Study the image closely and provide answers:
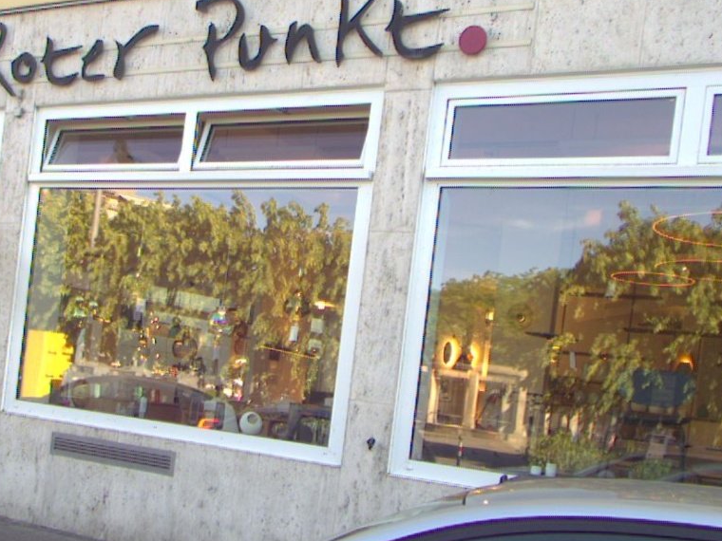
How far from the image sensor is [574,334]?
20.0 m

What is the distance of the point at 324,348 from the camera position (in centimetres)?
2687

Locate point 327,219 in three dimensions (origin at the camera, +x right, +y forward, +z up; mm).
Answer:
(-498, 13224, 662)

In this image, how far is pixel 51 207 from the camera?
8.29m

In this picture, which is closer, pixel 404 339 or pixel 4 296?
pixel 404 339

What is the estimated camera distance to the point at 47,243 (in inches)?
326

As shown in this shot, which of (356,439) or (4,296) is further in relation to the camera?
(4,296)

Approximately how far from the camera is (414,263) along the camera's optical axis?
6551mm

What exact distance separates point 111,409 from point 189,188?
2.47m

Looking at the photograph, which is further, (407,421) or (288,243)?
(288,243)

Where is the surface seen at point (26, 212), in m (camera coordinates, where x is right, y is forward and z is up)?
(-2.94, 8.04, 0.51)

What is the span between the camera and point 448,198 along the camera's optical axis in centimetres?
693

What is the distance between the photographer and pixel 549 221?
39.0ft

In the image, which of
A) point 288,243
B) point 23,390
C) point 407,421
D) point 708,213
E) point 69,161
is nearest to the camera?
point 407,421

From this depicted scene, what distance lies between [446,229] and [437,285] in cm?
47

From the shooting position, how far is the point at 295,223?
12.6 m

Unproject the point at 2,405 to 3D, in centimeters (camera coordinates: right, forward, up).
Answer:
(-314, 782, -112)

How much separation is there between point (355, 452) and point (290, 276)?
6265 millimetres

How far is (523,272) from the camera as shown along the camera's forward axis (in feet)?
38.9

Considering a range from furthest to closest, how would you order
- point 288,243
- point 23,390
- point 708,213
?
point 288,243
point 23,390
point 708,213

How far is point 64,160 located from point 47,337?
155 cm

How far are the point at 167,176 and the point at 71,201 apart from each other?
1553mm

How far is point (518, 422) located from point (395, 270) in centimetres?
553
